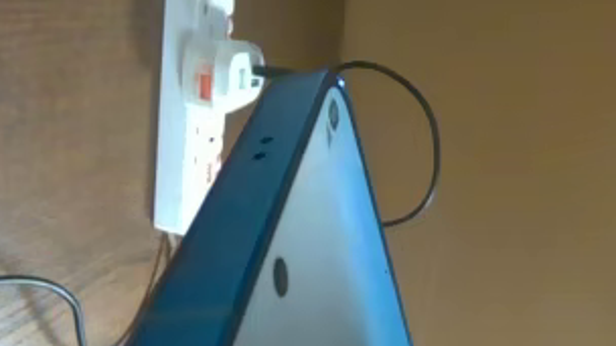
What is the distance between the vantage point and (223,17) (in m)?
0.496

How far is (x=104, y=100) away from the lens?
17.10 inches

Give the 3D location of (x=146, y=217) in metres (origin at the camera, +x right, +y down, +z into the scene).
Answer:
(-0.115, 0.033, 0.505)

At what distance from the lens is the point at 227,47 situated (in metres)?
0.459

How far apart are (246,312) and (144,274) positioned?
17.99 inches

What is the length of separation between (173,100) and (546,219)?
498 mm

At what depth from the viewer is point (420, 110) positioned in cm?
82.6

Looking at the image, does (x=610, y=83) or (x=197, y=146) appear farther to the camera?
(x=610, y=83)

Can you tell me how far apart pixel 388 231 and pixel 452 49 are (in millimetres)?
253

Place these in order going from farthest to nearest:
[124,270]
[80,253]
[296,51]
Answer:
1. [296,51]
2. [124,270]
3. [80,253]

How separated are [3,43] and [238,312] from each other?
319 millimetres

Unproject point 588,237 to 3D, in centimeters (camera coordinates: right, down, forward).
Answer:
(34.3, 7.9, 76.2)

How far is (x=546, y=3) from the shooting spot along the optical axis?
745 millimetres

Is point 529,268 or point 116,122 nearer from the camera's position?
point 116,122

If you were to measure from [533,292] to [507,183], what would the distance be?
5.75 inches

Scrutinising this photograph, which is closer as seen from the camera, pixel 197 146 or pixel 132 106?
pixel 132 106

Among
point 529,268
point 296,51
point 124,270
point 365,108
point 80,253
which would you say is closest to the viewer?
point 80,253

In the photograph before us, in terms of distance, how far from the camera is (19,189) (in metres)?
0.382

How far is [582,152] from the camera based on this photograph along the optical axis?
2.460 feet

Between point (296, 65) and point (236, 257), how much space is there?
648 millimetres

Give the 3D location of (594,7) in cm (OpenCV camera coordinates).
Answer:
(33.1, -19.3, 72.5)

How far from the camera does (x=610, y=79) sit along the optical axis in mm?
727

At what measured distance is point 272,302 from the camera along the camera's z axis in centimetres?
8.7
